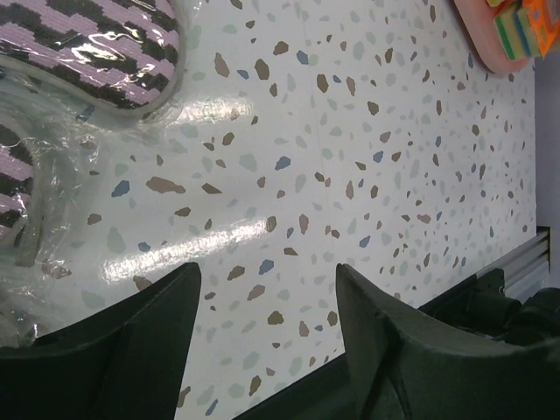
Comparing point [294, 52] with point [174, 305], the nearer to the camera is point [174, 305].
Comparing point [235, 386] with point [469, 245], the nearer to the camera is point [235, 386].
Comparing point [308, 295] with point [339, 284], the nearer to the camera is point [339, 284].
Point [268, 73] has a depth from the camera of 319 mm.
